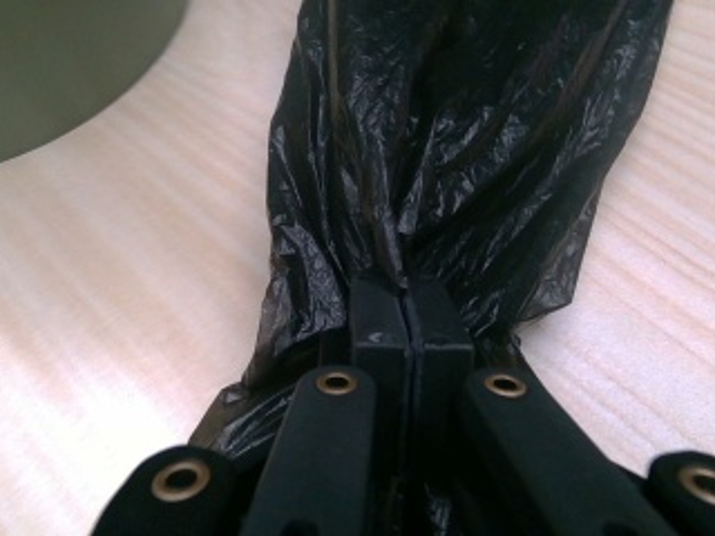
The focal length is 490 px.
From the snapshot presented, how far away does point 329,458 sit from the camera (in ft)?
0.182

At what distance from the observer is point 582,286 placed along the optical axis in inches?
5.15

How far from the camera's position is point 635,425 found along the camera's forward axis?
0.117m

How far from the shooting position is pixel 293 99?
0.374 feet

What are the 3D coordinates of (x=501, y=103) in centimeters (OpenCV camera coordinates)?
(3.2, -3.7, 10.9)

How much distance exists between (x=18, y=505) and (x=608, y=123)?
16.7 centimetres

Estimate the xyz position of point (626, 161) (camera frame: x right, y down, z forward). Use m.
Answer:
(0.080, -0.032, 0.147)

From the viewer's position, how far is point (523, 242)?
0.100 m

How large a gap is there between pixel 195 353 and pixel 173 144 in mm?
69

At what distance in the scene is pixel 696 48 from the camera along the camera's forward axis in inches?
6.49

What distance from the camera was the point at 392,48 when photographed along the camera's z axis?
10.7cm

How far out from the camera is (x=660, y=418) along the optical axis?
0.117 metres

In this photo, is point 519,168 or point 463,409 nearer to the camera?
point 463,409

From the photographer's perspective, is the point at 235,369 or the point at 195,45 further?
the point at 195,45

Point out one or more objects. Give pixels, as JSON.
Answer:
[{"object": "bunched film", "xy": [474, 135]}]

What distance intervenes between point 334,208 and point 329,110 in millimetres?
24

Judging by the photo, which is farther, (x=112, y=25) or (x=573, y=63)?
(x=112, y=25)

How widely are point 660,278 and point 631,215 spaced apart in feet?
0.064
